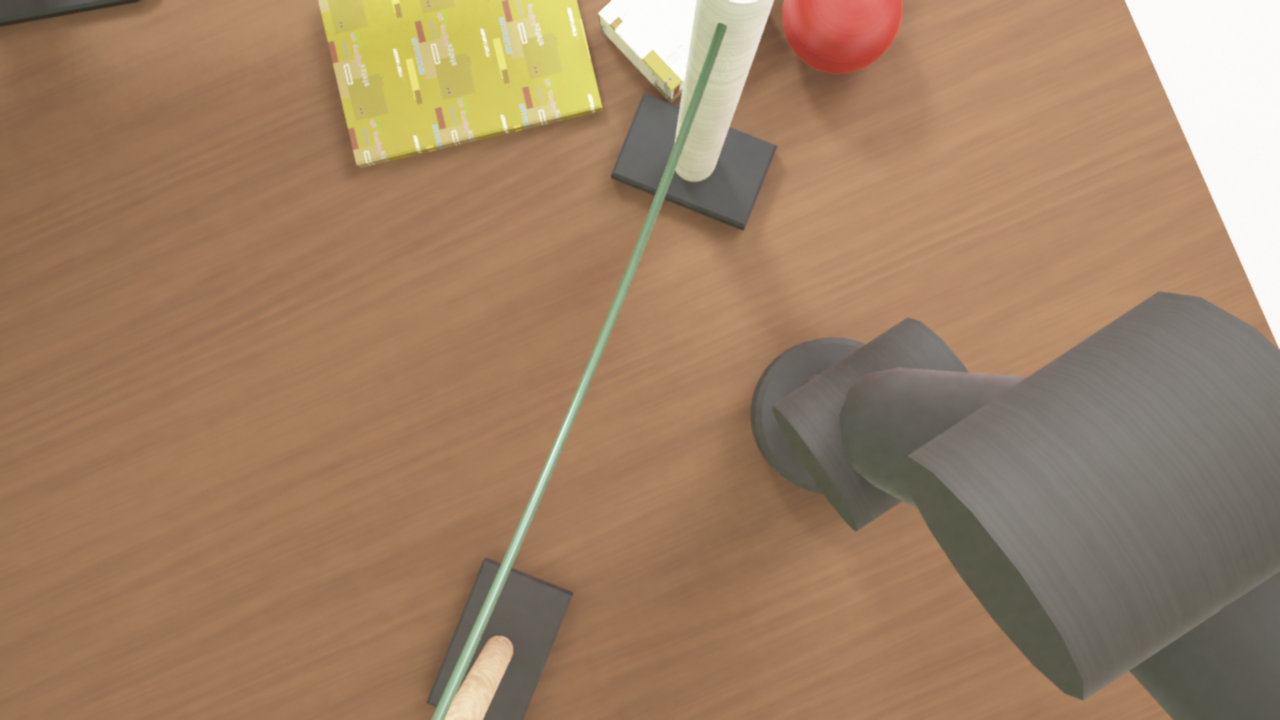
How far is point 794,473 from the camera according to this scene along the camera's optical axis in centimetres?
63.6

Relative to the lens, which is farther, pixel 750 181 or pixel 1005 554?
pixel 750 181

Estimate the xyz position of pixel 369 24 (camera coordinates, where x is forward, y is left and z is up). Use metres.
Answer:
(0.668, 0.183, 0.227)

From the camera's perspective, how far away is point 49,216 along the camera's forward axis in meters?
0.675

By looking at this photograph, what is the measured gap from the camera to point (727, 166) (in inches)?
26.02

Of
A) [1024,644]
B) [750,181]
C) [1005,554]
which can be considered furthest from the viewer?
[750,181]

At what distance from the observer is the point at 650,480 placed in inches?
26.42

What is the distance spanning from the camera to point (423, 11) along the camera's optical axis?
0.668 meters

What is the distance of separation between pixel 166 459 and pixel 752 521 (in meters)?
0.401

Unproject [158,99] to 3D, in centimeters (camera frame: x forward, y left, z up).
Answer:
(67.7, 33.0, 17.9)

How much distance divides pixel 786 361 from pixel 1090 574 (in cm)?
40.4

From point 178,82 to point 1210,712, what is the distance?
686mm

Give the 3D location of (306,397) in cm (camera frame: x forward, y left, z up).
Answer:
(67.2, 22.7, -2.6)

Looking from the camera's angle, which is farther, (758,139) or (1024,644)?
(758,139)

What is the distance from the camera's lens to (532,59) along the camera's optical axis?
0.667 meters

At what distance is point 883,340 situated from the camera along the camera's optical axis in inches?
19.92

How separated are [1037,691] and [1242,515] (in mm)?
486

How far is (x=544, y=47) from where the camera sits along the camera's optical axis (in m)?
0.667

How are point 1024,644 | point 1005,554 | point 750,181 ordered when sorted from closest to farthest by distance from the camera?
1. point 1005,554
2. point 1024,644
3. point 750,181

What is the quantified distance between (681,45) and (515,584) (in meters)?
0.372

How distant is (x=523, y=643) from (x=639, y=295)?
0.245 m

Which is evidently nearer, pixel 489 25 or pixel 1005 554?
pixel 1005 554

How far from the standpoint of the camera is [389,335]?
26.50 inches
